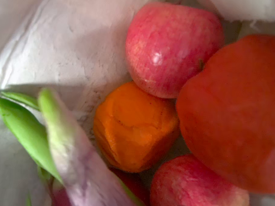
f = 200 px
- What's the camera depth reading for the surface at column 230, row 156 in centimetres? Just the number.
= 9.6
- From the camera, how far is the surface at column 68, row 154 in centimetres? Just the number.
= 8.8
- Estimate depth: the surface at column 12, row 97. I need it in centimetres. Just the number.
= 10.2
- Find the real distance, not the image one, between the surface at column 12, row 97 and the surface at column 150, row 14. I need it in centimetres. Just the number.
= 8.6
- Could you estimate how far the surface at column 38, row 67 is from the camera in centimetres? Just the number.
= 10.7
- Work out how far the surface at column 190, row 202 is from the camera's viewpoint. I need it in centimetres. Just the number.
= 11.6
